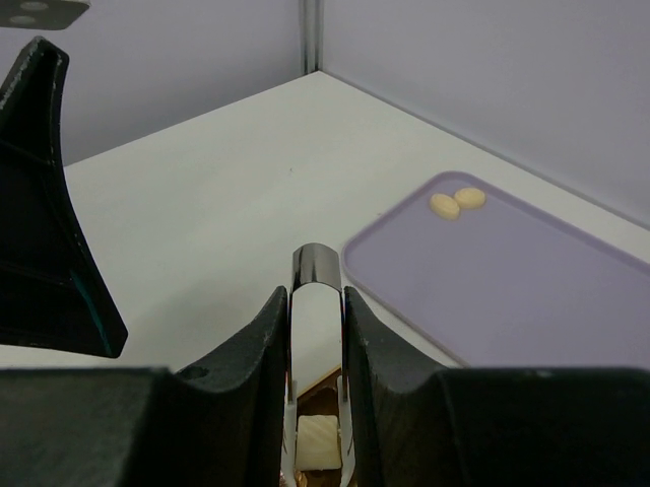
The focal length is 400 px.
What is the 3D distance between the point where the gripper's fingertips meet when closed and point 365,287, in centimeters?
22.6

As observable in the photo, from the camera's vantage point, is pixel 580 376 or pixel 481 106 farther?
pixel 481 106

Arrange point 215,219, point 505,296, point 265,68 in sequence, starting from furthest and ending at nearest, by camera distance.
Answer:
point 265,68
point 215,219
point 505,296

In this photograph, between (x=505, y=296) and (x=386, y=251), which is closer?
(x=505, y=296)

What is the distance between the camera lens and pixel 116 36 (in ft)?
1.67

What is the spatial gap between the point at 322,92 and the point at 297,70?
127mm

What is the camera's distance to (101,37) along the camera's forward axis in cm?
49.6

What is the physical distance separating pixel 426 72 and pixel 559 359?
443 millimetres

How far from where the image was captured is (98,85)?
20.62 inches

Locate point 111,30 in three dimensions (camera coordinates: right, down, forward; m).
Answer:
(-0.270, -0.272, 0.500)

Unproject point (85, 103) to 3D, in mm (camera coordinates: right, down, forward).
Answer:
(-318, -188, 526)

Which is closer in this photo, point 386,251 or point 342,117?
point 386,251

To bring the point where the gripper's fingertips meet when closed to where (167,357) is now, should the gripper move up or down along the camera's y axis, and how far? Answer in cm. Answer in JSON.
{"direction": "down", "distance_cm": 7.2}

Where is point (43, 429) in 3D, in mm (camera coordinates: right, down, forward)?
(-22, 15, 31)

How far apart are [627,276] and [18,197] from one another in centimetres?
48.0

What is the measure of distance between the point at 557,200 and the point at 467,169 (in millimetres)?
110

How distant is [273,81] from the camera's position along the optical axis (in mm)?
715

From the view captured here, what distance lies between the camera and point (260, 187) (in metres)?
0.48

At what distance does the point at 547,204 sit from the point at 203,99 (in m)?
0.53

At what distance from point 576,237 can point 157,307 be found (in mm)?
430

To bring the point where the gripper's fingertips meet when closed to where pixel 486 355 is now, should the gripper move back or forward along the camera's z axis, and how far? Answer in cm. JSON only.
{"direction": "forward", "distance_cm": 17.7}

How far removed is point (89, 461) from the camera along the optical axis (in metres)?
0.03

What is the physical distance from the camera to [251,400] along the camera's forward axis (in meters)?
0.06

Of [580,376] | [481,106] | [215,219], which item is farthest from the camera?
[481,106]

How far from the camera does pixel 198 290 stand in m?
0.37

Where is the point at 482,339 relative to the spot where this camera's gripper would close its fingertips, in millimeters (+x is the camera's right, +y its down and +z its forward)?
(138, 60, 188)

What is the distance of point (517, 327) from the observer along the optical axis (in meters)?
0.35
